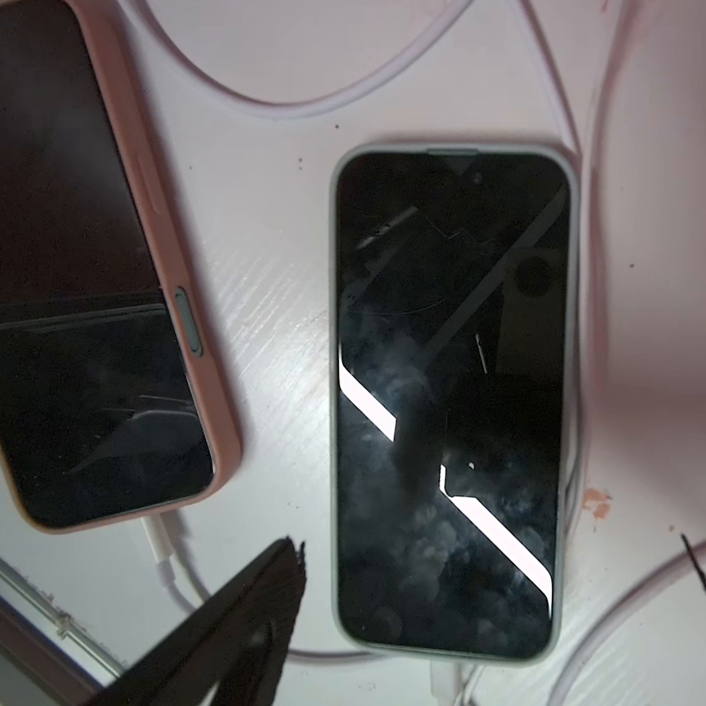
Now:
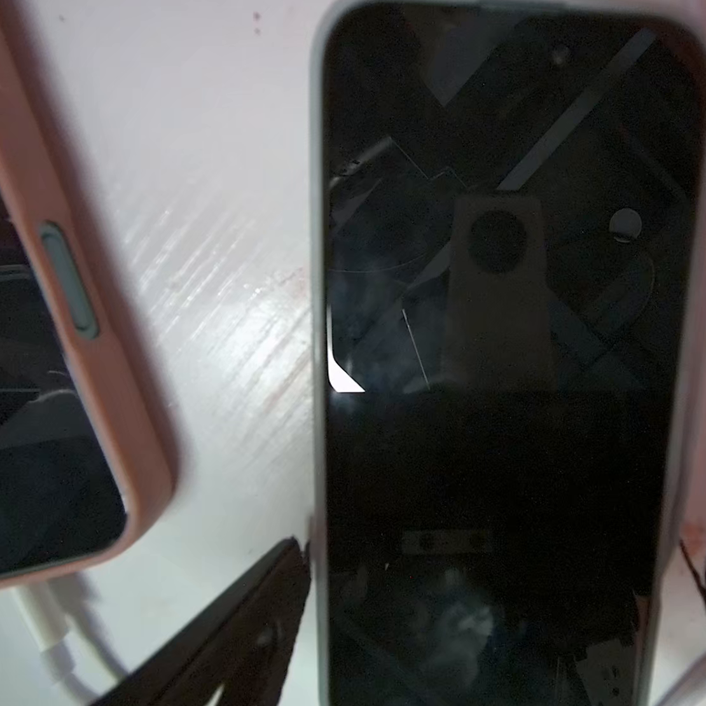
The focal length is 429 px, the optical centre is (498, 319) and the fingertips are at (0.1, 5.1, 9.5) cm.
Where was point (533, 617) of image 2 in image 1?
[475, 549]
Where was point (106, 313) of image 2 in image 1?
[206, 342]
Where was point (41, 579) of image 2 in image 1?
[158, 512]
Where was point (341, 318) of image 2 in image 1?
[347, 342]
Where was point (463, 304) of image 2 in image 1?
[423, 332]
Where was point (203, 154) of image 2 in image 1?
[267, 243]
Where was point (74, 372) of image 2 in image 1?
[189, 377]
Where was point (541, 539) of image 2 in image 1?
[478, 493]
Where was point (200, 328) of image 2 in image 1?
[262, 350]
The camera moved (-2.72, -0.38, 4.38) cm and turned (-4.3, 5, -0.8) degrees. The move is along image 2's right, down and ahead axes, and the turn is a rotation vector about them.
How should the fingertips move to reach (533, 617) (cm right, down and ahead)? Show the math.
Match in image 1: (475, 549)
Lens distortion: small
Corrected for the turn = (475, 549) rotated by (4.3, -5, 0.8) degrees = (436, 510)
Parallax in y = 510 - 617 = -107 px
Pixels from centre = 510 - 319 = 191 px
Depth = (focal length · move down - pixels from centre · move ahead) / parallax = (429 · (-0.38) - 191 · 4.38) / (-107) = (-163.02 - 836.58) / (-107) = -999.6 / (-107) = 9.3 cm
Right of the camera ≈ 0.8 cm
Down from the camera ≈ 6.1 cm
Offset = (right, down, depth) - fingertips = (0.8, 6.1, 9.3) - (0.1, 5.1, 9.5) = (0.7, 1.0, -0.2) cm
If I closed now, would that point be between the fingertips? yes
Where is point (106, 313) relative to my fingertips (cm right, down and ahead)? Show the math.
Match in image 1: (206, 342)
Lens distortion: small
Corrected for the turn = (206, 342) rotated by (4.3, -5, 0.8) degrees = (148, 306)
Parallax in x = 148 - 106 = 42 px
Pixels from centre = 148 - 498 = -350 px
Depth = (focal length · move right - pixels from centre · move ahead) / parallax = (429 · (-2.72) - (-350) · 4.38) / 42 = (-1166.88 - (-1533)) / 42 = 366.12 / 42 = 8.7 cm
Right of the camera = (x - centre x) · depth / focal length = (106 - 498) · 8.7 / 429 = -7.9 cm
Down from the camera = (y - centre y) · depth / focal length = (313 - 319) · 8.7 / 429 = -0.1 cm
Offset = (right, down, depth) - fingertips = (-7.9, -0.1, 8.7) - (0.1, 5.1, 9.5) = (-8.0, -5.2, -0.8) cm
If I closed now, would that point be between the fingertips? no
